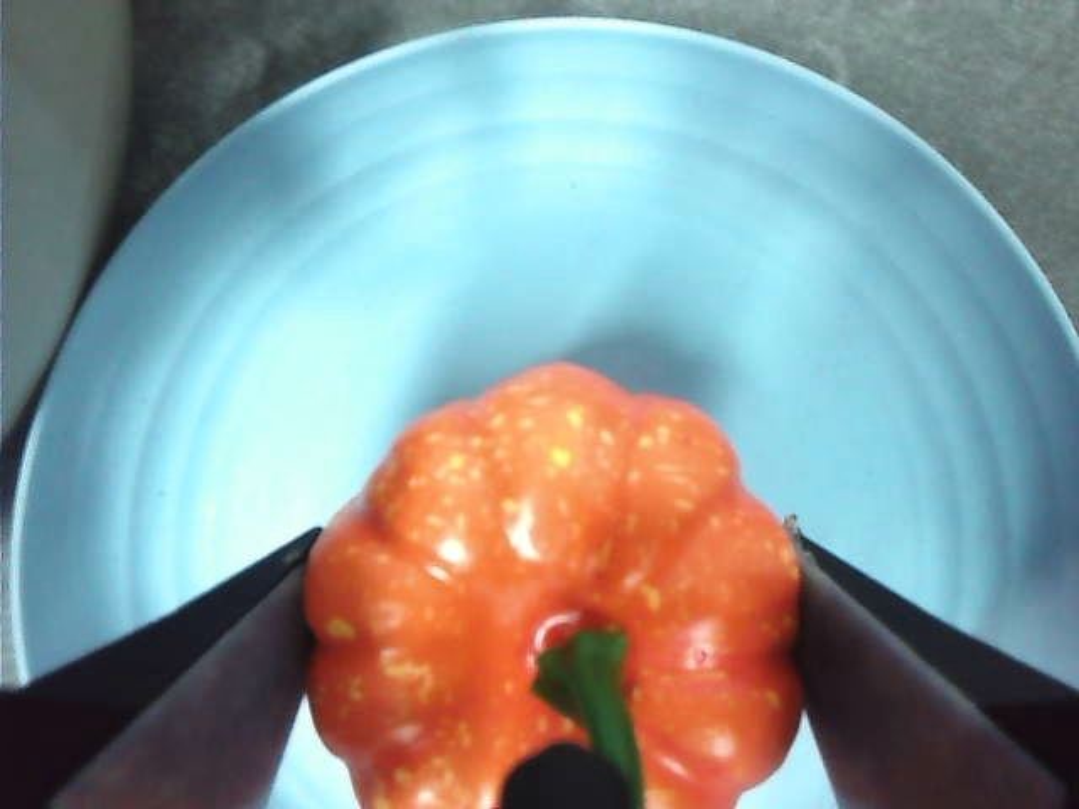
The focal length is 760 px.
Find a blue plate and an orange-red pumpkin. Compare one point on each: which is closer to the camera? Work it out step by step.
Blue plate: at (590, 203), depth: about 16.2 cm
Orange-red pumpkin: at (557, 489), depth: about 10.6 cm
Depths: 10.6 < 16.2
Answer: orange-red pumpkin
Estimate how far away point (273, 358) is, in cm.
16.0
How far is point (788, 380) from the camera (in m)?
0.16
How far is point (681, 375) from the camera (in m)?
0.16
